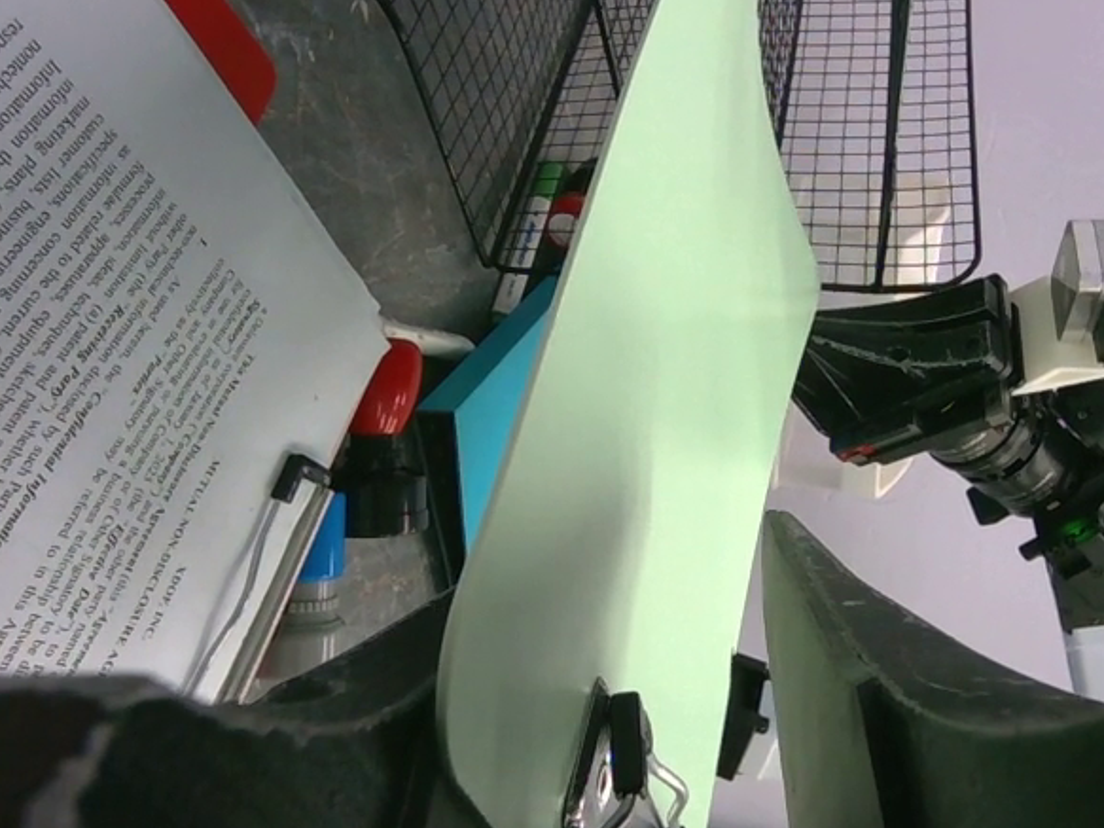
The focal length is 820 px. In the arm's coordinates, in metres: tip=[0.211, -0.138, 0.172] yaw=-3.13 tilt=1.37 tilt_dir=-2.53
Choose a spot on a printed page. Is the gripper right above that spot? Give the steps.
Printed page: at (122, 345)
Where the gripper would land: (73, 469)
Gap right in the image ≈ 0.015 m
Gap up in the image ≈ 0.025 m
Image right, in the arm's axes = (cos(yaw), sin(yaw)) = (cos(-3.13), sin(-3.13)) = (-1.000, -0.012)
Image up, in the arm's axes = (-sin(yaw), cos(yaw)) = (0.012, -1.000)
Move = gap right · image right + gap up · image up = 0.015 · (-1.000, -0.012) + 0.025 · (0.012, -1.000) = (-0.015, -0.025) m
New position = tip + move = (0.211, -0.138) + (-0.015, -0.025) = (0.196, -0.163) m
Distance to move = √((-0.015)² + (-0.025)²) = 0.029 m
Lined up (within 0.02 m)? 0.029 ≥ 0.02, so no
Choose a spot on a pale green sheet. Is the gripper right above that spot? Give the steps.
Pale green sheet: at (574, 561)
Where the gripper would land: (73, 469)
Gap right in the image ≈ -0.046 m (measured parallel to the ground, though from here the point appears right of the landing spot)
Gap up in the image ≈ 0.015 m (measured parallel to the ground, though from here the point appears below the landing spot)
Image right, in the arm's axes = (cos(yaw), sin(yaw)) = (cos(-3.13), sin(-3.13)) = (-1.000, -0.012)
Image up, in the arm's axes = (-sin(yaw), cos(yaw)) = (0.012, -1.000)
Move = gap right · image right + gap up · image up = -0.046 · (-1.000, -0.012) + 0.015 · (0.012, -1.000) = (0.046, -0.014) m
New position = tip + move = (0.211, -0.138) + (0.046, -0.014) = (0.257, -0.152) m
Distance to move = √(0.046² + (-0.014)²) = 0.048 m
Lined up (within 0.02 m)? 0.048 ≥ 0.02, so no
